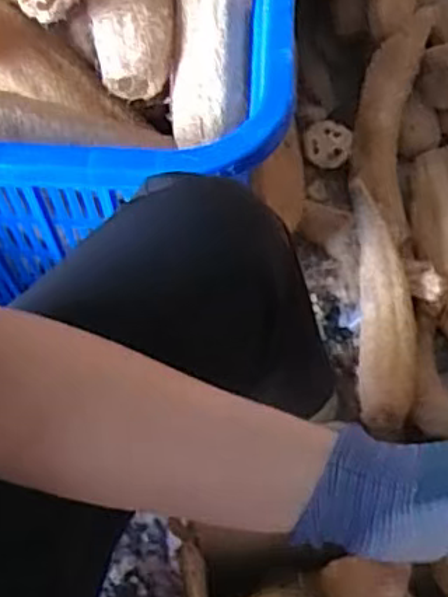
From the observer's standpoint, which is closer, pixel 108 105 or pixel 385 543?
pixel 385 543

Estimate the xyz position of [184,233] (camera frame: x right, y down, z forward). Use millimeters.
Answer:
(-25, -41, 500)

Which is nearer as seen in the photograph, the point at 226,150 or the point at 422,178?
the point at 226,150

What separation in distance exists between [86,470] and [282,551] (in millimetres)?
295

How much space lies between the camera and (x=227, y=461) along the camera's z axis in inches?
14.89

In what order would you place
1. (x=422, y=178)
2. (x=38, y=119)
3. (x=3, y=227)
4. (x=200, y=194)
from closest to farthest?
(x=200, y=194)
(x=38, y=119)
(x=3, y=227)
(x=422, y=178)

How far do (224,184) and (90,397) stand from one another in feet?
0.596

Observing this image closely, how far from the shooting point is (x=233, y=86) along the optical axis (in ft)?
2.262

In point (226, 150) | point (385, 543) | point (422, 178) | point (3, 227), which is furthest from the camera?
point (422, 178)

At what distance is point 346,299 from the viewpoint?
960mm

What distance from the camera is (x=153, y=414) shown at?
382 millimetres

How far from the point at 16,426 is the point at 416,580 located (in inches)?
14.69

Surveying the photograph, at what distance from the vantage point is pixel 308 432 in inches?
14.80

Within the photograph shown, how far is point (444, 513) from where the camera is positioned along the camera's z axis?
34.2 centimetres

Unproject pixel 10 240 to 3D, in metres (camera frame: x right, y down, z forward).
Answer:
(-0.203, -0.056, 0.752)

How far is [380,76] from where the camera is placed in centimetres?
101.3

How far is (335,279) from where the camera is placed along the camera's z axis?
38.04 inches

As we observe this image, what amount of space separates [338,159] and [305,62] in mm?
211

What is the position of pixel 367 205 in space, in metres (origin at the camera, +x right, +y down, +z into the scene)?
(0.164, -0.107, 0.909)

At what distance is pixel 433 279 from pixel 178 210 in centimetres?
48.0

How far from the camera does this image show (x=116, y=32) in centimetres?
68.0

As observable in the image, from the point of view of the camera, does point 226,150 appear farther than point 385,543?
Yes

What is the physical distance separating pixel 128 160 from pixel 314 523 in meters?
0.320
